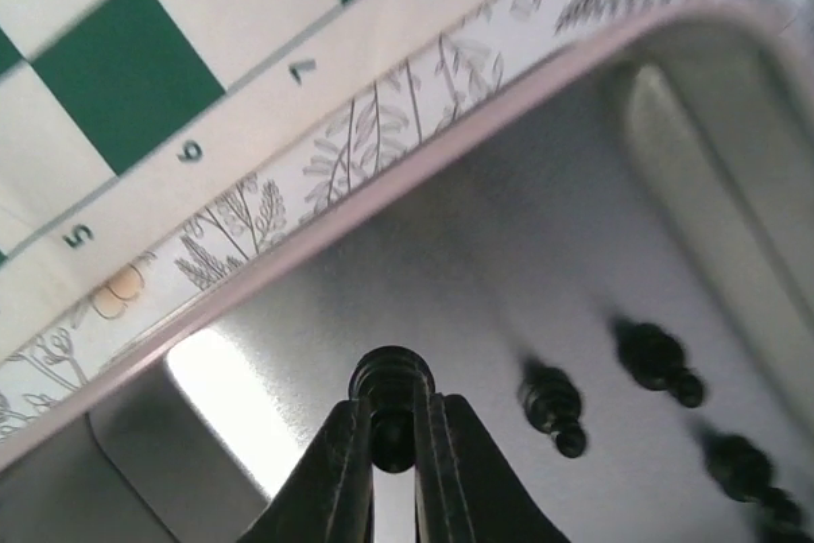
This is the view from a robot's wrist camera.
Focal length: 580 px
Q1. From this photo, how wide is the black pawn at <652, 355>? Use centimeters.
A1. About 1.5 centimeters.

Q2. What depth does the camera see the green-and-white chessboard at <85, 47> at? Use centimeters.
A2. 14.6 centimeters from the camera.

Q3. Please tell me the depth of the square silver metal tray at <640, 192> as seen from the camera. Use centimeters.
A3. I'd estimate 15.0 centimeters.

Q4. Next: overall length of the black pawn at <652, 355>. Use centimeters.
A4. My estimate is 2.9 centimeters.

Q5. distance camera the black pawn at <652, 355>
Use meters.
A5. 0.147 meters from the camera.

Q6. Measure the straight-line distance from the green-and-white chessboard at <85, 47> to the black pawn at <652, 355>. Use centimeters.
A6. roughly 16.5 centimeters

